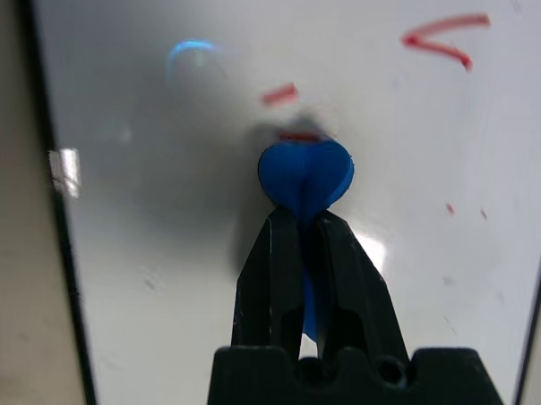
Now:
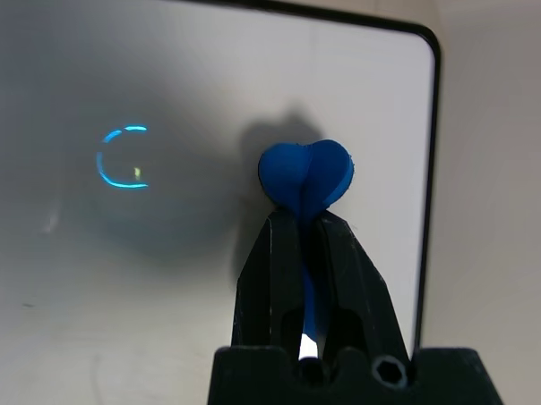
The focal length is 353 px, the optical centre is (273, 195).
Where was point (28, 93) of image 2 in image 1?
out of view
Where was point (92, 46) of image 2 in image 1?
out of view
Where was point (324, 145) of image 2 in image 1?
on the gripper
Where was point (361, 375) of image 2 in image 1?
on the gripper
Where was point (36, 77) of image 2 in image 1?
out of view
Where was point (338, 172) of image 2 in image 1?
on the gripper
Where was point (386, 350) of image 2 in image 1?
on the gripper
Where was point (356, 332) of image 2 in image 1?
on the gripper
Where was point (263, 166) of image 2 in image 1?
on the gripper
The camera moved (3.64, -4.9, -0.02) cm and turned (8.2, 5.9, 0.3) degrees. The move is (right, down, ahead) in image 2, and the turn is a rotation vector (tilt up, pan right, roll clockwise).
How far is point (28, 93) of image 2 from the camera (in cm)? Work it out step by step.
In image 1: out of view, so can't triangulate
Depth ≈ 11.0 cm
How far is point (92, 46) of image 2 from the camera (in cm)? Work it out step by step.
In image 1: out of view, so can't triangulate
Depth ≈ 11.3 cm
